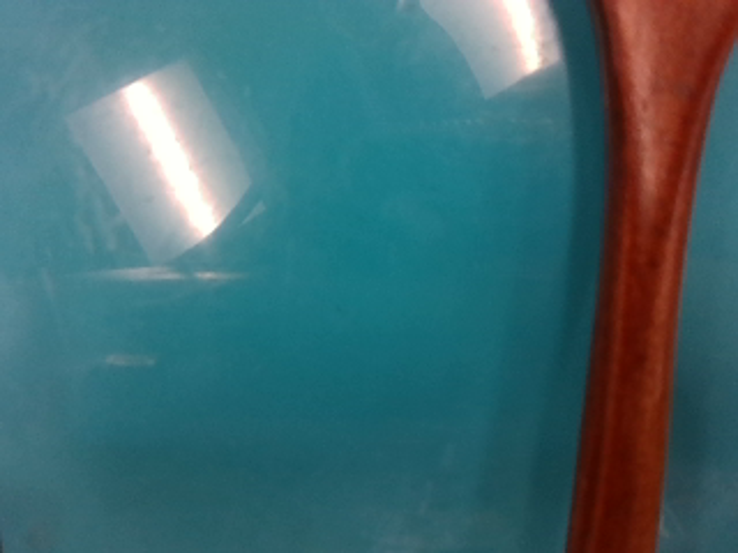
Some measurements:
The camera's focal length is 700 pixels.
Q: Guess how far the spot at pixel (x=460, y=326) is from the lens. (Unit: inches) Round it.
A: Roughly 3 in from the viewpoint.
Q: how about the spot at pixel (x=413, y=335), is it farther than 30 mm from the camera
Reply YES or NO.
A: YES
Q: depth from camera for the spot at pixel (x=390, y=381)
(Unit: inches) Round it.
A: 3 in.
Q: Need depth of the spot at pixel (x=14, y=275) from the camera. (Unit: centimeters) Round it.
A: Roughly 8 cm from the viewpoint.
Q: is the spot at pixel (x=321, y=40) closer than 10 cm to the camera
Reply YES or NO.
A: YES
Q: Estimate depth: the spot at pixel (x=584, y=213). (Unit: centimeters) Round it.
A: Roughly 8 cm from the viewpoint.
